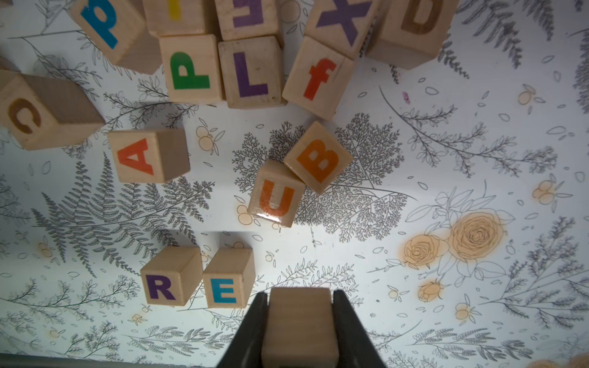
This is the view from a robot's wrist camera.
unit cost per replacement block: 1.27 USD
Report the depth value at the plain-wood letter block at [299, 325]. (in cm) 8.4
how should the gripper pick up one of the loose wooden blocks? Grip it squarely on two opposite flat sides with moderate force so it doesn't twist or slip.
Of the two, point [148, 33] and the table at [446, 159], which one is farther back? table at [446, 159]
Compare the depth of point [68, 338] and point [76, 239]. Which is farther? point [68, 338]
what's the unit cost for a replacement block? A replacement block costs 1.27 USD.
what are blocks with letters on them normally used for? They're normally used as toys for learning letters and spelling words.
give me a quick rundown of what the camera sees Wooden letter blocks are scattered on a light surface printed with plants and flowers, with a cluster near the top. Dark gripper fingers at the bottom edge are around another wooden block.
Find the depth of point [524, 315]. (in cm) 17.6
